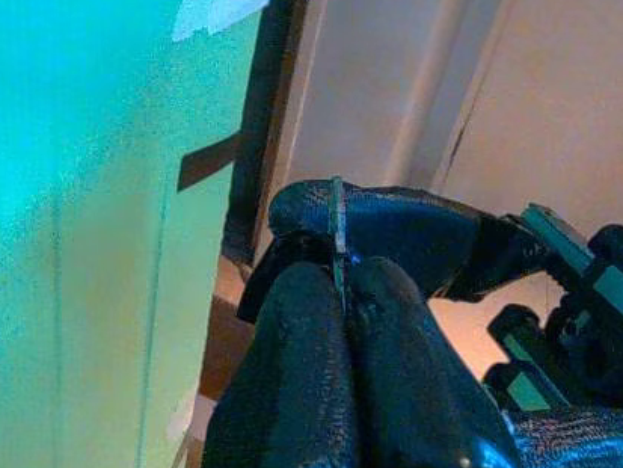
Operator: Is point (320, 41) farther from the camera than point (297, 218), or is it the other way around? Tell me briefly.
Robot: Point (320, 41) sits farther back.
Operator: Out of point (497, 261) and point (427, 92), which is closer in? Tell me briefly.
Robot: Point (497, 261) is nearer.
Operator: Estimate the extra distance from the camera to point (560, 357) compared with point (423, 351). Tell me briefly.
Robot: Just about 3.6 inches.
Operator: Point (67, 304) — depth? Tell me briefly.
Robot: That's 10.0 inches.
